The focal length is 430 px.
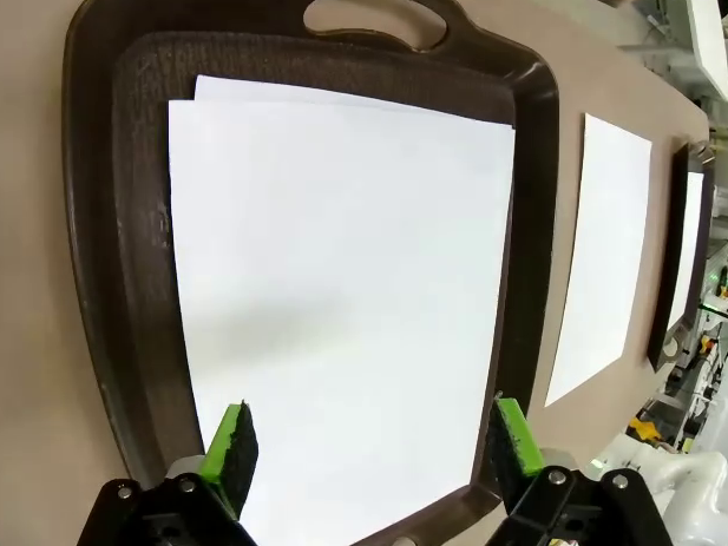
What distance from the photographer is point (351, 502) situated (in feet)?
0.869

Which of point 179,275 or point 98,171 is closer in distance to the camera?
point 98,171

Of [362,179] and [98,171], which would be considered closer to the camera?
[98,171]

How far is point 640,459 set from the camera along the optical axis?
0.758m

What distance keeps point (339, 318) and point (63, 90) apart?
17.0 centimetres

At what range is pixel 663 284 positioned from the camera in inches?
22.48

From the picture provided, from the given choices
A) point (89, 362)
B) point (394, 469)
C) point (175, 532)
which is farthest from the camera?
point (394, 469)

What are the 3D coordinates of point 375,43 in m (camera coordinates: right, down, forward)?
(0.006, -0.120, 0.200)

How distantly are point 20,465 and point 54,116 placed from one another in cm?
16.2

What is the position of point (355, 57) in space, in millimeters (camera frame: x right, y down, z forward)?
(-4, -109, 196)

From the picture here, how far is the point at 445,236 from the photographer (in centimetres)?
25.6

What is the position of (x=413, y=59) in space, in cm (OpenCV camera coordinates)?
(2.8, -11.9, 21.6)

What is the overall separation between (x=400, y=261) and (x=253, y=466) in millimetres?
142

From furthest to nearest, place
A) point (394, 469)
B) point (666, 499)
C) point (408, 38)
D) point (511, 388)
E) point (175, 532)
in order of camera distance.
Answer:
point (666, 499)
point (511, 388)
point (394, 469)
point (408, 38)
point (175, 532)

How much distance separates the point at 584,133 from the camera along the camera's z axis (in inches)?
13.37

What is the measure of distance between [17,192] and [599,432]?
72.9 centimetres

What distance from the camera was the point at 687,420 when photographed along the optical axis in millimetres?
1886

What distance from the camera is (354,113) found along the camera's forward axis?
0.664ft

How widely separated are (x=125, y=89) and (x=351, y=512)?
28.8cm

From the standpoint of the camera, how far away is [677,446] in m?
1.857

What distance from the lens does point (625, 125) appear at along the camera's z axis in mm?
395

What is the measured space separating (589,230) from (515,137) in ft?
0.531
